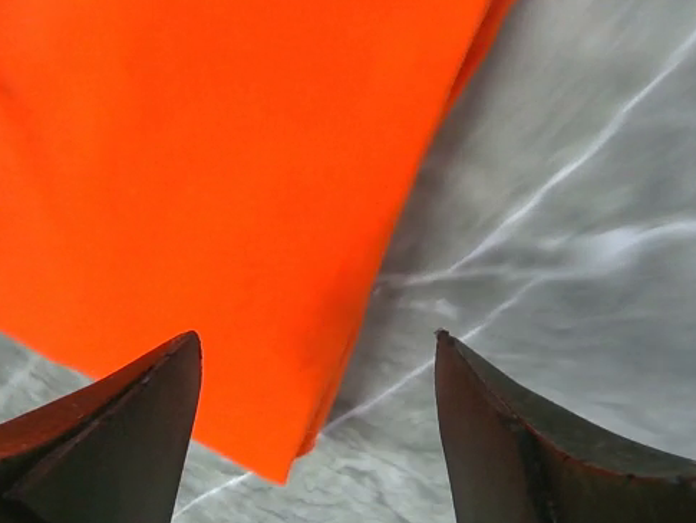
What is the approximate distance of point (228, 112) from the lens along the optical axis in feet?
0.582

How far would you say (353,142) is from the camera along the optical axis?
0.168 m

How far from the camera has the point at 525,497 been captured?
7.7 cm

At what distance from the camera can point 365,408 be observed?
219 millimetres

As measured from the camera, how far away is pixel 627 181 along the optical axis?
16.4cm

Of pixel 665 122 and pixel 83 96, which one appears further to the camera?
pixel 83 96

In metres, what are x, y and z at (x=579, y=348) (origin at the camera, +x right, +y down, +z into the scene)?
(0.075, 0.028, 0.184)

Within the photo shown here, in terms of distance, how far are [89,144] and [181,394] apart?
0.112 m

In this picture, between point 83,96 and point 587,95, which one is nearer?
point 587,95

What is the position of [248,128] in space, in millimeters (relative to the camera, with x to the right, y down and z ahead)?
(-31, -41, 177)

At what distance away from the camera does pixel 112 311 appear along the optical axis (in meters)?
0.219

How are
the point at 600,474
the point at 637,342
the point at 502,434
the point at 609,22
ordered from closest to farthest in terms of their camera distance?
the point at 600,474 → the point at 502,434 → the point at 609,22 → the point at 637,342

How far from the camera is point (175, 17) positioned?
173 millimetres

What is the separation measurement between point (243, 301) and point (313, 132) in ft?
0.211

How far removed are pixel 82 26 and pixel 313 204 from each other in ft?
0.316

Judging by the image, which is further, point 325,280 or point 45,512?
point 325,280

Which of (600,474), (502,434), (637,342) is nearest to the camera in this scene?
(600,474)

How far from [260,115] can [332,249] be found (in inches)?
1.85

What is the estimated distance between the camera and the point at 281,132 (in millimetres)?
174

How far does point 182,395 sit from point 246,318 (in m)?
0.069

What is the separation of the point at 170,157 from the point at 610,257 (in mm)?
145

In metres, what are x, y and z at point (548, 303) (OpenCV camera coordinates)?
(0.065, 0.014, 0.183)

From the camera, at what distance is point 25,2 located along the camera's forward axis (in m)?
0.187
